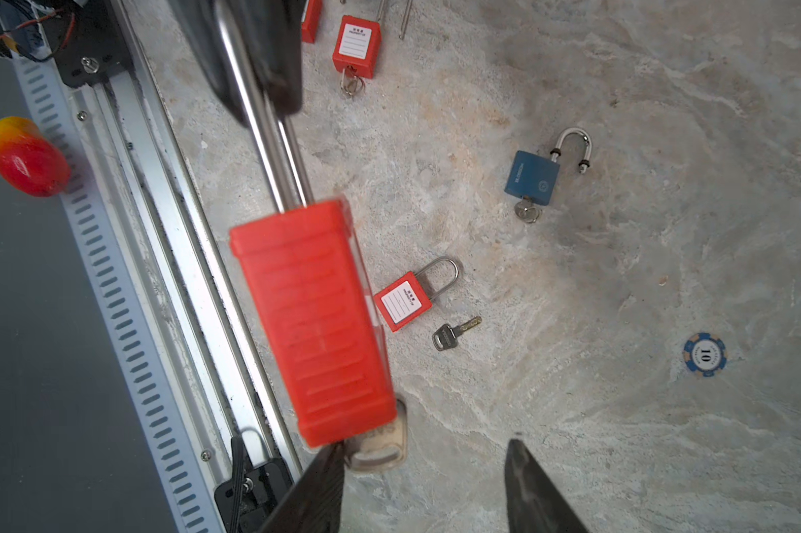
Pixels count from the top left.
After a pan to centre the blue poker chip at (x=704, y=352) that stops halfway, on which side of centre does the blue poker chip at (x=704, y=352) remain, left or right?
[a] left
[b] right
[b]
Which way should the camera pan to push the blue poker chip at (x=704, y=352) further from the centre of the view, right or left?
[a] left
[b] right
[a]
